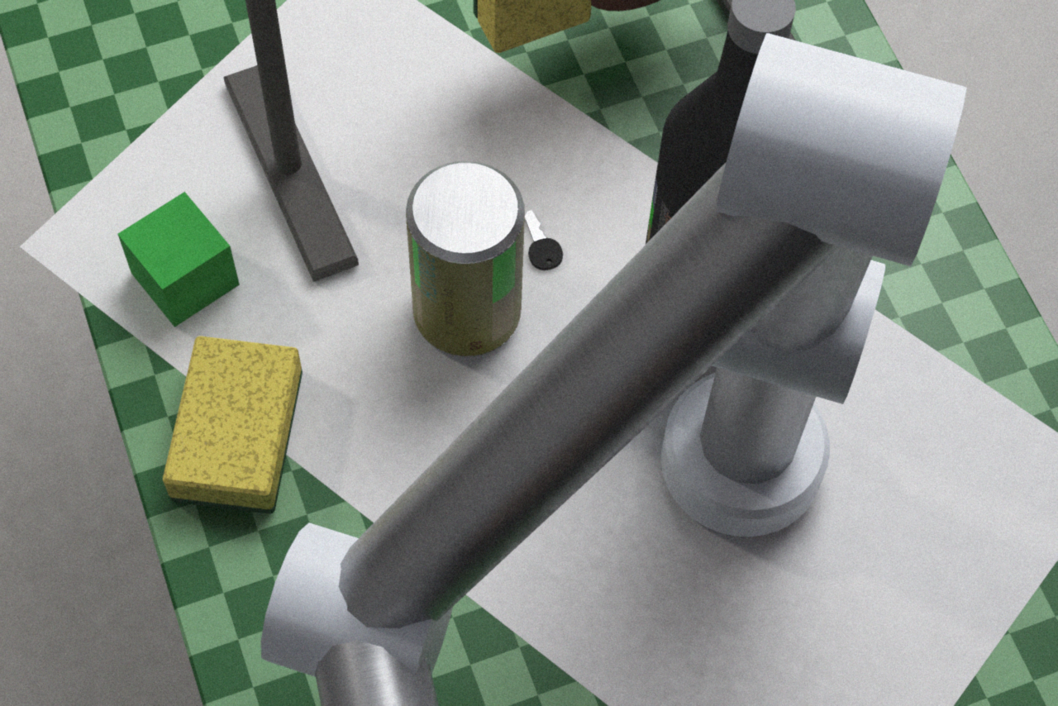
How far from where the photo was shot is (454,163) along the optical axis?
1.042 meters

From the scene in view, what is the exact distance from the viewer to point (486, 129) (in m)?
1.196

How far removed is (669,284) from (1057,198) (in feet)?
4.263

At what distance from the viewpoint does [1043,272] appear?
1.901m

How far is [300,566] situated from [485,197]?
24.5cm

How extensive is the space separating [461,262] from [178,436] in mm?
195

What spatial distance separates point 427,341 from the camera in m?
1.120

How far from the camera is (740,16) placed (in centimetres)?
86.8

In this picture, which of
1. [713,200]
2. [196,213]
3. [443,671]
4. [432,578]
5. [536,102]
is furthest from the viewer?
[536,102]

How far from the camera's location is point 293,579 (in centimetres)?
90.0

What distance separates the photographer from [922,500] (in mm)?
1086

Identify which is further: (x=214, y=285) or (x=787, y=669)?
(x=214, y=285)

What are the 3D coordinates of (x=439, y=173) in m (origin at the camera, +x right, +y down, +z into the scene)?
(-0.050, -0.100, 1.037)

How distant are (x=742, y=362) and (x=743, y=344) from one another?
1.3cm

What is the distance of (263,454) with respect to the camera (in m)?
1.057

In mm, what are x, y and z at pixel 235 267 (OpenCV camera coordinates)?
(-177, -52, 1121)

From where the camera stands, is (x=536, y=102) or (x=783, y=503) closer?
(x=783, y=503)
